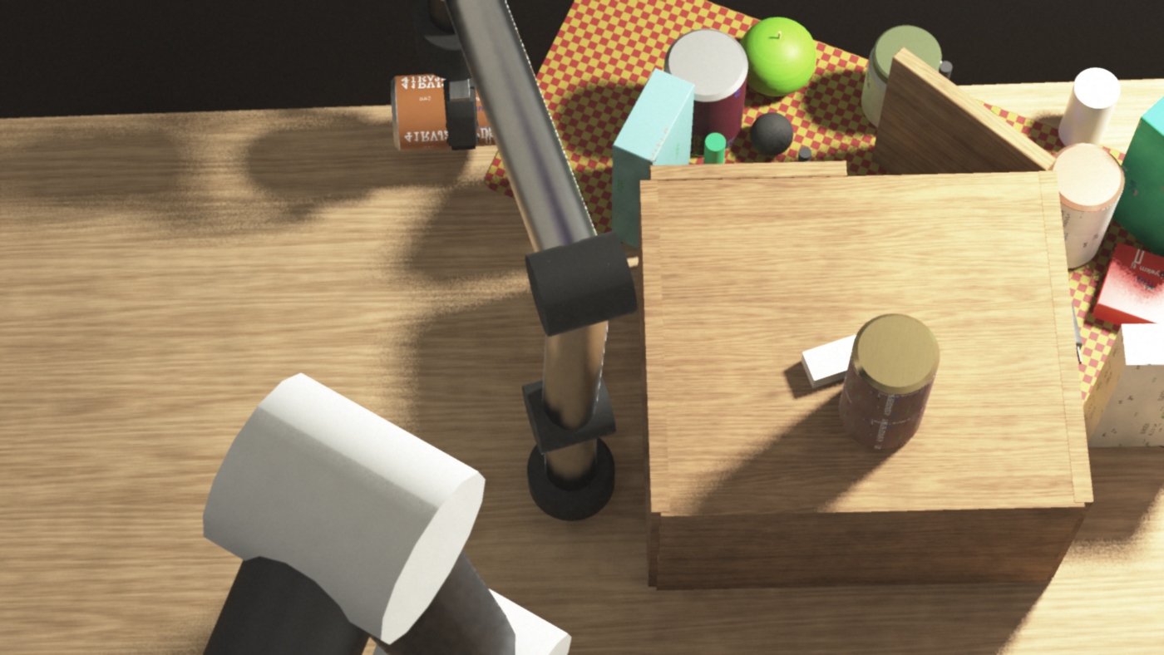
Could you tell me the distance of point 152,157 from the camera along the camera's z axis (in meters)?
2.27

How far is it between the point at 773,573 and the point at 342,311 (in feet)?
1.50

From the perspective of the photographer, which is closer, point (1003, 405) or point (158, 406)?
point (1003, 405)

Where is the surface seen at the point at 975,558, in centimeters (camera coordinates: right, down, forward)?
(32.5, 19.1, 203.7)

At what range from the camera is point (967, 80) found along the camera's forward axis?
292.8cm

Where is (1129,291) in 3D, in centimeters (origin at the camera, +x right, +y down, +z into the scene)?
(48.2, -3.2, 217.4)

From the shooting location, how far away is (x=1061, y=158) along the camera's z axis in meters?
2.12

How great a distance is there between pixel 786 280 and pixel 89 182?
26.58 inches

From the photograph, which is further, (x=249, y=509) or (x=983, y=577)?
(x=983, y=577)

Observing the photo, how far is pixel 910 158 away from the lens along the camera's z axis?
220.2 centimetres

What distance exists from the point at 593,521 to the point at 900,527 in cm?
29.4

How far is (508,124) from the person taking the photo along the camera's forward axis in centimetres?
174.9

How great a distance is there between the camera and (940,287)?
2002 millimetres

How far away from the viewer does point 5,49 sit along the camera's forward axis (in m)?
2.79

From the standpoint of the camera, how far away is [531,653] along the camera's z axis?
5.969 ft

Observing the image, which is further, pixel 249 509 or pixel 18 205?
pixel 18 205

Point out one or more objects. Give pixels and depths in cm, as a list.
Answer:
- can (712,82): 217.1 cm
- cylinder (1089,107): 218.9 cm

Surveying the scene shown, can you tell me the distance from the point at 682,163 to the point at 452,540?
87.8cm
